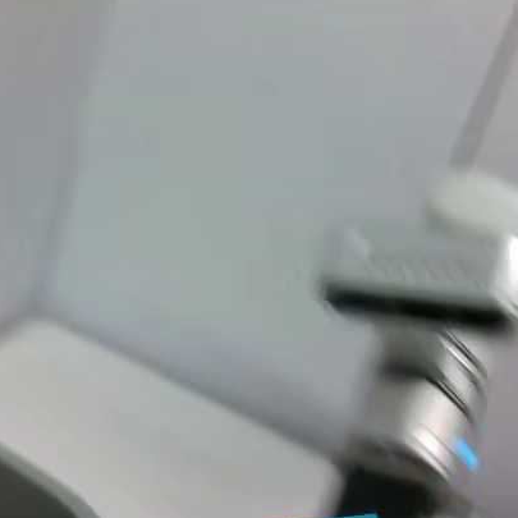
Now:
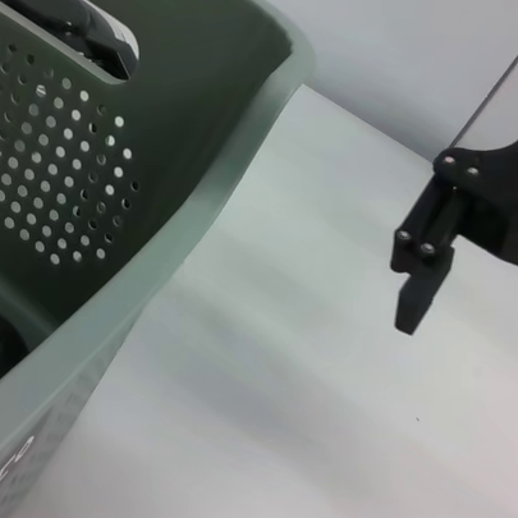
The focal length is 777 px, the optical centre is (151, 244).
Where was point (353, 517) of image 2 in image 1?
out of view
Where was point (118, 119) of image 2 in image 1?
out of view
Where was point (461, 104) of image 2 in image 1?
[353, 420]
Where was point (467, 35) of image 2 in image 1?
[343, 360]
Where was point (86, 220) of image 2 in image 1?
out of view
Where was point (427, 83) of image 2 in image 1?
[320, 404]
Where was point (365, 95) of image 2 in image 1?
[267, 418]
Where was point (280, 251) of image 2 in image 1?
out of view
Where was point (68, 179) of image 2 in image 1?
out of view
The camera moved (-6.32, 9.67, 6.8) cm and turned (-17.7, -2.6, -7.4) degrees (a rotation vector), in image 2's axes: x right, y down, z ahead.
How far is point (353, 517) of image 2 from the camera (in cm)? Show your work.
Same point in image 1: out of view, so can't triangulate
Depth by eye ≈ 38.6 cm
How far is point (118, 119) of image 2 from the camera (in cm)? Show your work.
Same point in image 1: out of view, so can't triangulate
Depth by eye ≈ 34.7 cm
